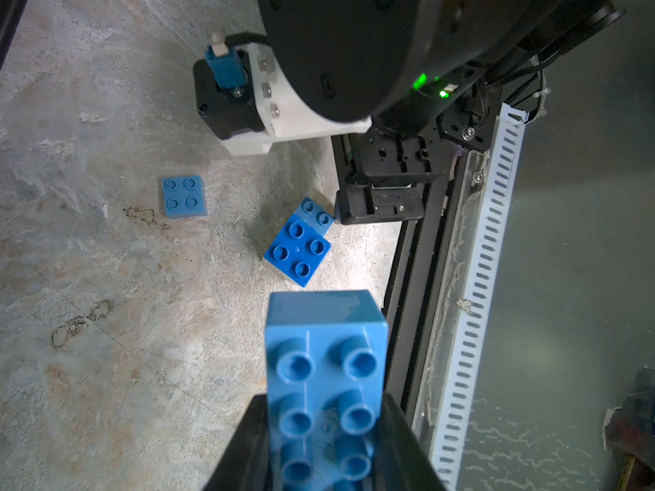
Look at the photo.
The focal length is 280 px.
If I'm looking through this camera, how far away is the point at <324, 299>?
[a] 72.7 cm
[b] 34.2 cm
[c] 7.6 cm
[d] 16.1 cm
c
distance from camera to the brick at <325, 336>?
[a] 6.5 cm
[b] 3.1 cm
a
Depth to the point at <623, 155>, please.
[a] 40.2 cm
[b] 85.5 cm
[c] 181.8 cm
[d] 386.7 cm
a
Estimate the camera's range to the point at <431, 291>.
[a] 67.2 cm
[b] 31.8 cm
b
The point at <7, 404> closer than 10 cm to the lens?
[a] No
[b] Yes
a
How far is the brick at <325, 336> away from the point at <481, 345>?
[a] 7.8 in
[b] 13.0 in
b
